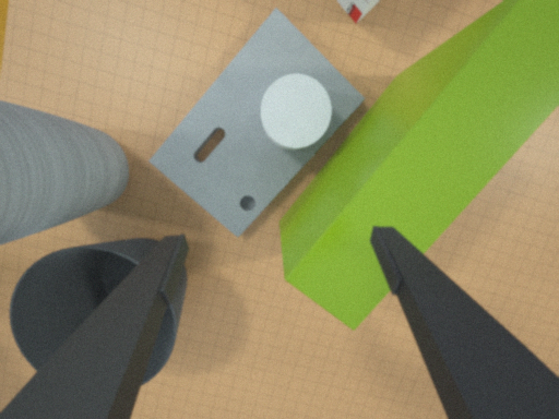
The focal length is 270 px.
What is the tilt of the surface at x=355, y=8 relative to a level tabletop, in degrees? ~90°
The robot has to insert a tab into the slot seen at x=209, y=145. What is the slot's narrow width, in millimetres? ~10 millimetres
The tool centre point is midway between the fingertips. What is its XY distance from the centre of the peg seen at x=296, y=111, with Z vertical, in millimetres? ~59 millimetres
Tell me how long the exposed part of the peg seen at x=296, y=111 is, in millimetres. ~34 millimetres
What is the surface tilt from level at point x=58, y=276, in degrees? ~78°
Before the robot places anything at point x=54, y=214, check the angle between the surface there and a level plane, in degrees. ~88°
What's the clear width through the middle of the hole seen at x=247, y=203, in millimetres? ~13 millimetres
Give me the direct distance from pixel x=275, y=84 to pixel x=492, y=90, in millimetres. ~121 millimetres
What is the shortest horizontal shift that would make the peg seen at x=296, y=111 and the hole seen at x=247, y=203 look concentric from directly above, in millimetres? ~78 millimetres
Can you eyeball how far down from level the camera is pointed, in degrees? ~80°
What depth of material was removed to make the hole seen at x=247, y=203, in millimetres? ~12 millimetres
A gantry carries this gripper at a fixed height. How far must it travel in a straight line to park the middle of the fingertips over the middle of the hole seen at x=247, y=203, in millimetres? ~27 millimetres
